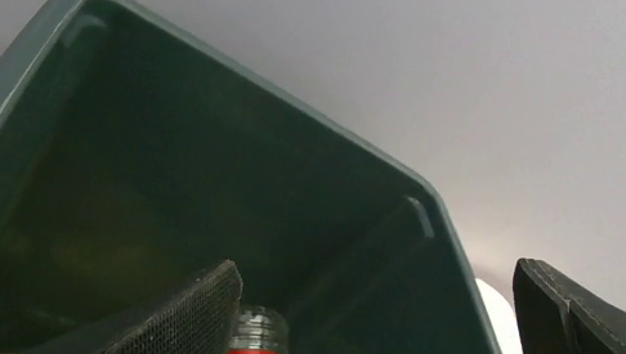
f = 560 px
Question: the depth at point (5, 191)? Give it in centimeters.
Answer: 33.6 cm

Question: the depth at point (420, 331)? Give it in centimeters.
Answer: 35.6 cm

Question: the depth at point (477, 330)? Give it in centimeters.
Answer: 32.2 cm

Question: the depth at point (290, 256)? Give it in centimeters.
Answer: 44.4 cm

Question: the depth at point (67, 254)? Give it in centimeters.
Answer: 42.2 cm

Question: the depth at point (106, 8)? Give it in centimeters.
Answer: 31.0 cm

